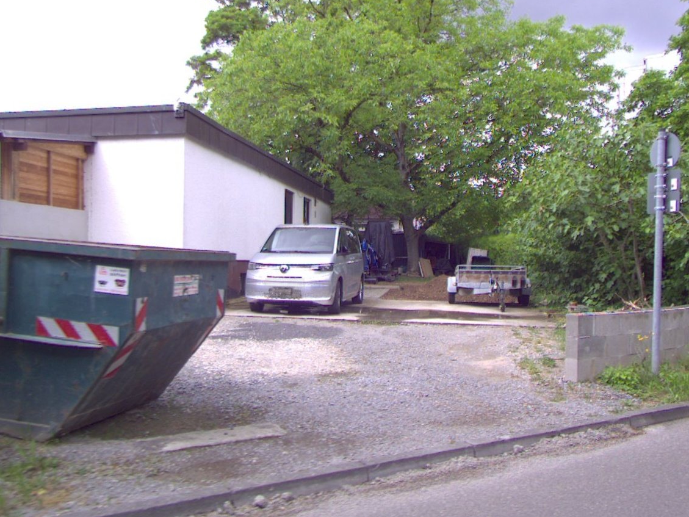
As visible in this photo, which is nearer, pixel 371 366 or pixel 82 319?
pixel 82 319

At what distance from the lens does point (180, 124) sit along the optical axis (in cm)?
1166

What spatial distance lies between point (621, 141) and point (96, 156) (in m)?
9.76

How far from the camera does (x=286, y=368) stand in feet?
24.5

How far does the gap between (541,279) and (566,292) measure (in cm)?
321

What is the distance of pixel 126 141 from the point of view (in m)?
11.9

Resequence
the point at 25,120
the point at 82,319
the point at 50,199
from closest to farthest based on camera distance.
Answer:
the point at 82,319, the point at 50,199, the point at 25,120

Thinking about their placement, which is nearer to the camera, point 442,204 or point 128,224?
point 128,224

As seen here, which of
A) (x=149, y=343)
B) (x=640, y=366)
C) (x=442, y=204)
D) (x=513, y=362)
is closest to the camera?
(x=149, y=343)

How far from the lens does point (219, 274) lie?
585 centimetres

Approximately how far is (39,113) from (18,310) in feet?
30.1

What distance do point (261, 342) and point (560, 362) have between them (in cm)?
426

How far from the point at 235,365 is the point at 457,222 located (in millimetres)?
22542

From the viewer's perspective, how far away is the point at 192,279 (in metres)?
5.34

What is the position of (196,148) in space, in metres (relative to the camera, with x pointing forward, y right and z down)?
(12.50, -3.11, -2.22)

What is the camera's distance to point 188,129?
39.6 feet

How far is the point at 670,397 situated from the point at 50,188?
10.6 metres

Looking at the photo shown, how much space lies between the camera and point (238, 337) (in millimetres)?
9236

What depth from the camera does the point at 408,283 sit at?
2078 centimetres

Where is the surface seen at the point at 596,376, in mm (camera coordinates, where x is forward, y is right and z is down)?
(7057, 2923, 1323)

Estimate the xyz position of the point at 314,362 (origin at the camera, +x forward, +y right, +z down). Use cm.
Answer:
(793, -40, 132)

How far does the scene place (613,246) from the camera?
35.2ft

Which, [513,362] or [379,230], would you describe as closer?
[513,362]
